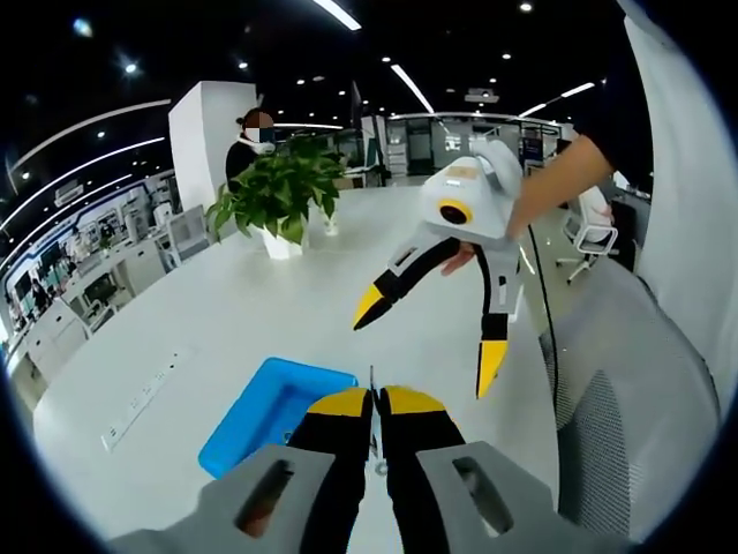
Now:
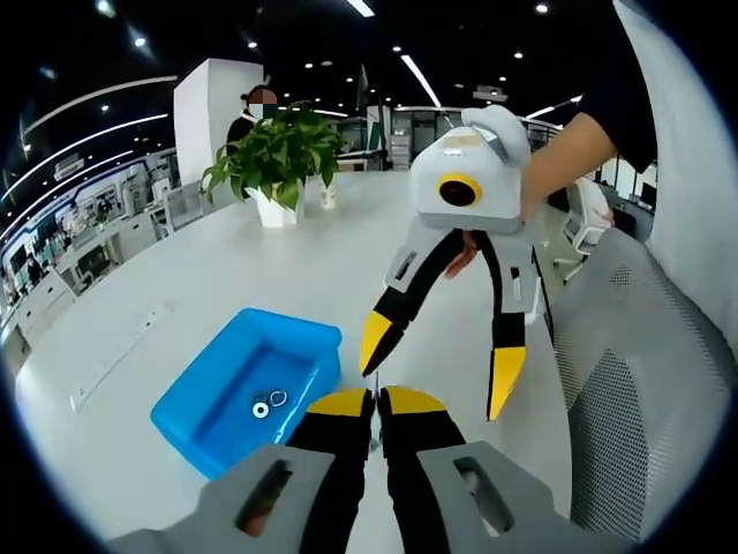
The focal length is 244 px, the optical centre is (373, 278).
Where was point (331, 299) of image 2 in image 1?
[344, 338]
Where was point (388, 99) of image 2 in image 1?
[381, 109]
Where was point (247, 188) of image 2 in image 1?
[252, 226]
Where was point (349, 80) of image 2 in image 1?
[342, 93]
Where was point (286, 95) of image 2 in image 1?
[280, 112]
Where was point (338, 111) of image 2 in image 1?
[333, 124]
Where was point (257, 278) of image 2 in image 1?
[272, 318]
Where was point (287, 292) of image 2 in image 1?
[302, 332]
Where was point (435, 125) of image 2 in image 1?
[429, 131]
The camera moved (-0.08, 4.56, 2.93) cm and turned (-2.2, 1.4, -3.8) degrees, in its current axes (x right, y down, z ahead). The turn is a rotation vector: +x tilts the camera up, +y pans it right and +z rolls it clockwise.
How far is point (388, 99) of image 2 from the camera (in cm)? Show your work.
Same point in image 1: (381, 109)
Lens distortion: too large to triangulate
Depth ≈ 465.9 cm
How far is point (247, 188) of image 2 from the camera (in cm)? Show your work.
Same point in image 1: (252, 226)
Lens distortion: too large to triangulate
Depth ≈ 56.8 cm
